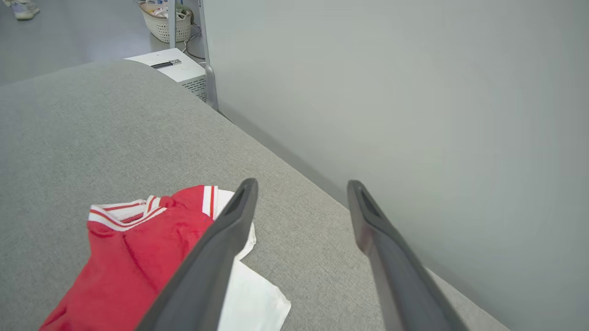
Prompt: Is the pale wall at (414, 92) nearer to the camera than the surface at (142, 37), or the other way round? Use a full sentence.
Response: Comparing the surface at (142, 37) with the pale wall at (414, 92), the nearer to the camera is the pale wall at (414, 92).

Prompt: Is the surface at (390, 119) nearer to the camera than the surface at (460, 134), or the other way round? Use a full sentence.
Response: Comparing the surface at (460, 134) with the surface at (390, 119), the nearer to the camera is the surface at (460, 134).

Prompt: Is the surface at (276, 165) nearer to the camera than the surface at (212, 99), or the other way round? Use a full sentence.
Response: Comparing the surface at (212, 99) with the surface at (276, 165), the nearer to the camera is the surface at (276, 165).

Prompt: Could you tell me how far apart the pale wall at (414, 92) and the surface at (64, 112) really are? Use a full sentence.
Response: Going straight from the pale wall at (414, 92) to the surface at (64, 112) covers 23.2 inches.

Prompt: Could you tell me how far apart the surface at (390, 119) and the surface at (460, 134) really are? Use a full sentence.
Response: The vector from the surface at (390, 119) to the surface at (460, 134) has a length of 4.3 inches.

